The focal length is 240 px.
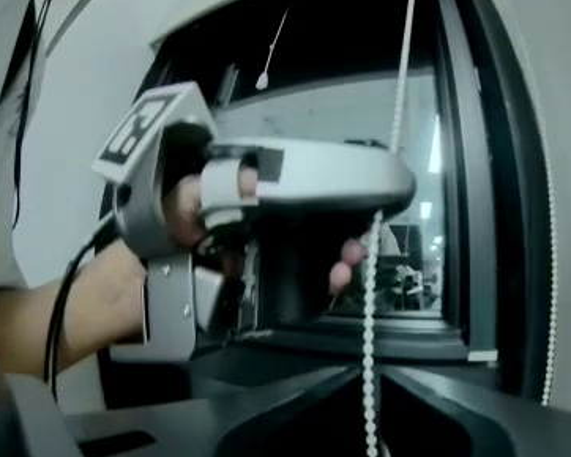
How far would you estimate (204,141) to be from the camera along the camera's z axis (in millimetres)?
129

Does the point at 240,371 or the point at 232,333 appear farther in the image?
the point at 240,371

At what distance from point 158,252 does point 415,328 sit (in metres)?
0.283

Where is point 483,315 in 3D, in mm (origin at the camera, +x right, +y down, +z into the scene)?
(202, 94, 180)

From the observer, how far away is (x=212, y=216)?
0.128 metres

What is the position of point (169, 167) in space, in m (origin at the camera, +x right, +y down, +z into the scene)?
(-0.065, -0.033, 0.136)

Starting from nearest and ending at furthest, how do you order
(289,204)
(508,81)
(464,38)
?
(289,204) → (508,81) → (464,38)

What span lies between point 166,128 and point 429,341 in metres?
0.298

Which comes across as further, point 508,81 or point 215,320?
point 508,81

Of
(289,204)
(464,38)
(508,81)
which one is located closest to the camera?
(289,204)

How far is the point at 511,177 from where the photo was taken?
16.9 cm

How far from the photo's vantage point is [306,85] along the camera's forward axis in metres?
0.583

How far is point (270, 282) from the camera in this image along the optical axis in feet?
0.517

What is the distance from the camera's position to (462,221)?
0.770 feet

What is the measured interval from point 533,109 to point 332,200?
271 millimetres

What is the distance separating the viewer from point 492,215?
0.193m

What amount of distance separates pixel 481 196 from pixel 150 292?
1.003 ft

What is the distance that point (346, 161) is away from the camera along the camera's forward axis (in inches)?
4.22

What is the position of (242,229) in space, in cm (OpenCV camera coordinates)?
(-2.4, 0.0, 13.7)

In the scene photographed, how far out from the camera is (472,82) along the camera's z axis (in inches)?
8.96

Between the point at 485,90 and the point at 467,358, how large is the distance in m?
0.346

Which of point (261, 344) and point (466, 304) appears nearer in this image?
point (466, 304)

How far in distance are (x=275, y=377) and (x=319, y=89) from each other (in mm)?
617
